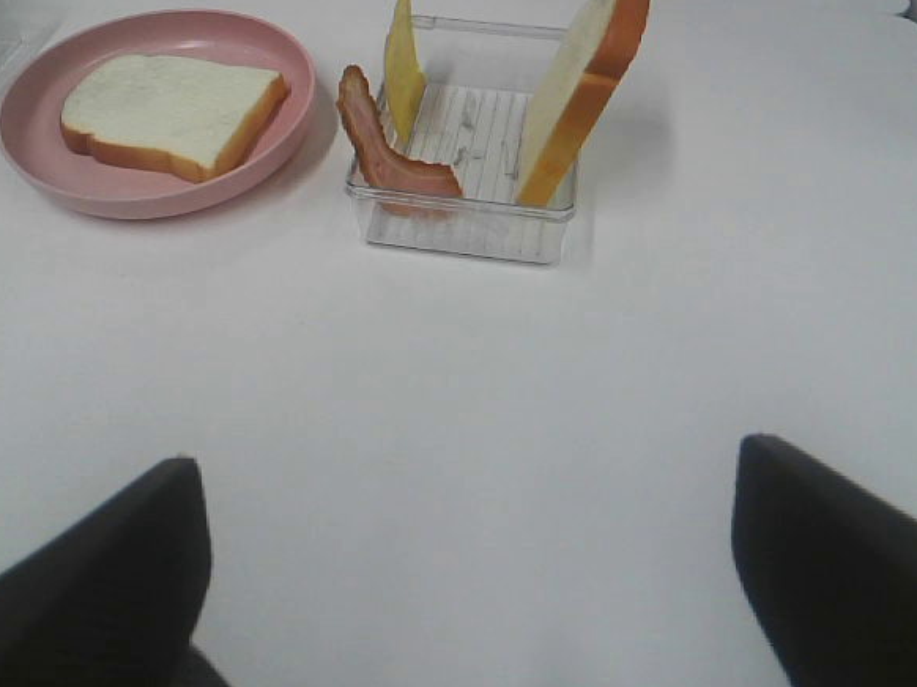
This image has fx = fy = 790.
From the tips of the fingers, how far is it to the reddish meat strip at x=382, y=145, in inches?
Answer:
Straight-line range from the fingertips to the reddish meat strip at x=382, y=145: 14.5 inches.
